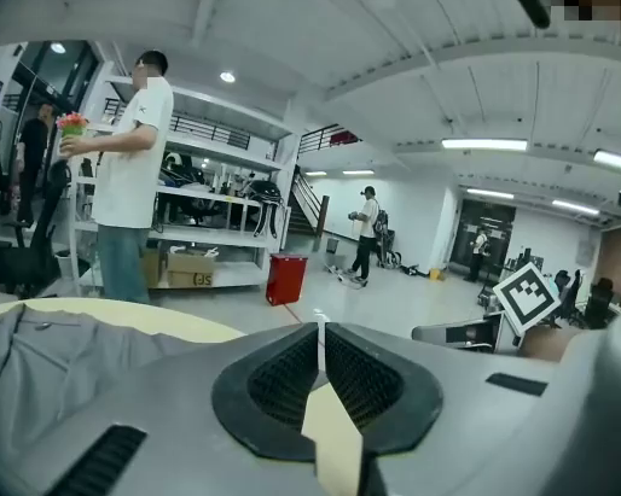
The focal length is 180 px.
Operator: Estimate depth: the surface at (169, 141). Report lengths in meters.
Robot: 1.146 m.
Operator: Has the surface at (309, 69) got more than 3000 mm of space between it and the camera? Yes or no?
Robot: No.
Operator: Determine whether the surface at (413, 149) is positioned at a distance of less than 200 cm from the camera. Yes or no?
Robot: No.
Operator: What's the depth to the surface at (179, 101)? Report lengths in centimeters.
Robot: 117.4 cm.
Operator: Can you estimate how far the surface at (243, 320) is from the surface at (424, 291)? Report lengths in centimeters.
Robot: 329.6 cm.
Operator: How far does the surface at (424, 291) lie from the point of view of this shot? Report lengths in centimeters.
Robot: 318.8 cm.
